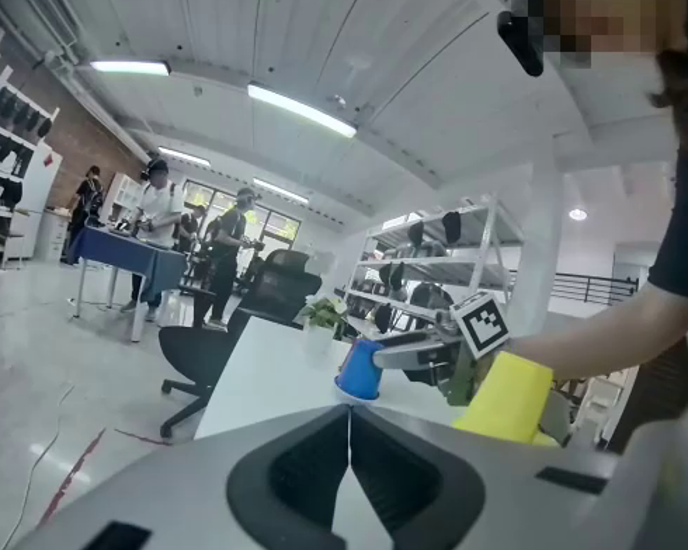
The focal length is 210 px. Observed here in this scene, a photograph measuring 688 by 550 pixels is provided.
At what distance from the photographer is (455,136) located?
1992mm

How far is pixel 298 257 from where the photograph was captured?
1.28 metres

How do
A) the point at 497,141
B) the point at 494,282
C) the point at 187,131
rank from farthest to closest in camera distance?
1. the point at 187,131
2. the point at 497,141
3. the point at 494,282

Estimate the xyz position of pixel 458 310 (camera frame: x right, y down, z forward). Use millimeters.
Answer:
(146, 43, 247)

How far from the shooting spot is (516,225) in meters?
1.43

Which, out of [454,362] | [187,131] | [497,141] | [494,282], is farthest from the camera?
[187,131]

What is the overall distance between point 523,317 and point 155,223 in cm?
325.6

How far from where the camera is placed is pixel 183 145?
11.537 ft

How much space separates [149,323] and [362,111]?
323.3 centimetres

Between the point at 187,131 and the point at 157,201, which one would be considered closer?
the point at 157,201

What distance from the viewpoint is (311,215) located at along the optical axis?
5.25 m

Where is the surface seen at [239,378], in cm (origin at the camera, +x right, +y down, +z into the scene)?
(-14.4, 13.8, 25.1)

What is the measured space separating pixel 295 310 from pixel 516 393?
3.779 feet

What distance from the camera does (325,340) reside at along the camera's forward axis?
0.47m

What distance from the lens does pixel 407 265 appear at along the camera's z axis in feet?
6.80

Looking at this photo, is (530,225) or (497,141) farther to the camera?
(497,141)

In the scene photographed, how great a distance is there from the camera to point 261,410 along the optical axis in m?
0.20

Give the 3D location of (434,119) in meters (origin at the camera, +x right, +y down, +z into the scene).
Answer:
(0.923, -1.642, 1.905)

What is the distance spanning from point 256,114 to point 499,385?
11.839 feet

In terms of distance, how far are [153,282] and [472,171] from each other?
3354 mm

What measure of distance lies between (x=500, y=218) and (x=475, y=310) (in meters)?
1.62

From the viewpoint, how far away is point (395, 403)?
1.103 feet

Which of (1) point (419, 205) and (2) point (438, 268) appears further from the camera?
(1) point (419, 205)
